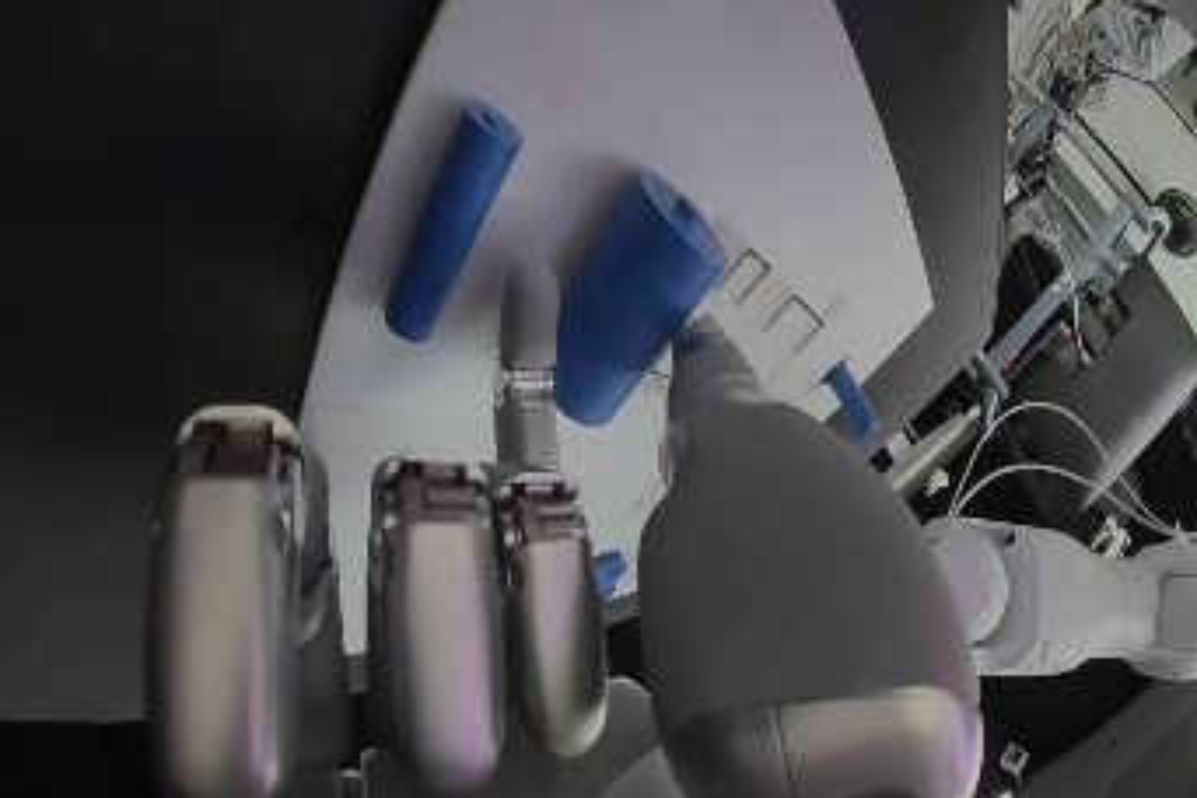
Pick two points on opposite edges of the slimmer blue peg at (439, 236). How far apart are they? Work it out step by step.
Real size: about 5.4 cm
Opposite edges: (393, 334), (498, 113)
Size in the image = sqrt((498 - 393)^2 + (334 - 113)^2) = 245 px
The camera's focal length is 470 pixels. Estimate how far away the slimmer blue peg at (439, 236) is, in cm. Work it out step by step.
Depth = focal length * real size / size in the image = 470 * 5.4 / 245 = 10.4 cm
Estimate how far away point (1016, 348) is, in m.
1.008
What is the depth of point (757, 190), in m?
0.155
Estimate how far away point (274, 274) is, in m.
0.103
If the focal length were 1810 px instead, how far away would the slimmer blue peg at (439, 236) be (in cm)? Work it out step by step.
Depth = focal length * real size / size in the image = 1810 * 5.4 / 245 = 39.9 cm
